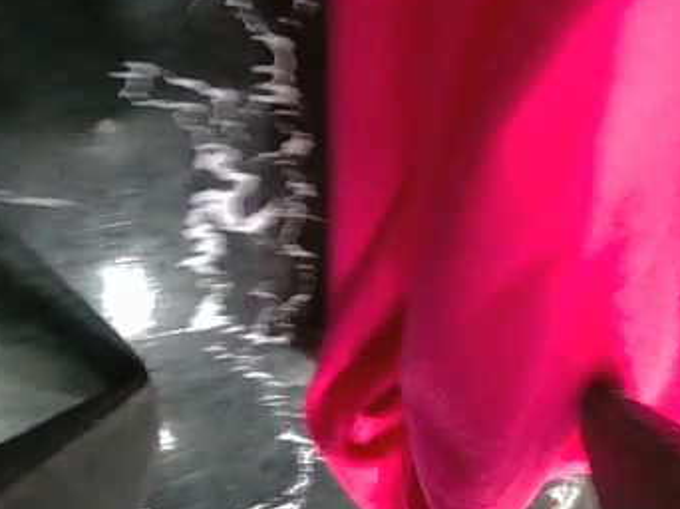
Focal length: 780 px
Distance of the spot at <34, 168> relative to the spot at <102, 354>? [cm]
4.2 centimeters.

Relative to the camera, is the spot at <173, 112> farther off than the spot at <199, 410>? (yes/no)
No.

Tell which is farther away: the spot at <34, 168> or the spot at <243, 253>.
The spot at <243, 253>.

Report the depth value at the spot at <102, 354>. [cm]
14.0 centimeters.

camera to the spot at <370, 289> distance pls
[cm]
13.3 centimeters.

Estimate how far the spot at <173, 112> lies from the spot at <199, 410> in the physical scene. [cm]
7.3 centimeters.

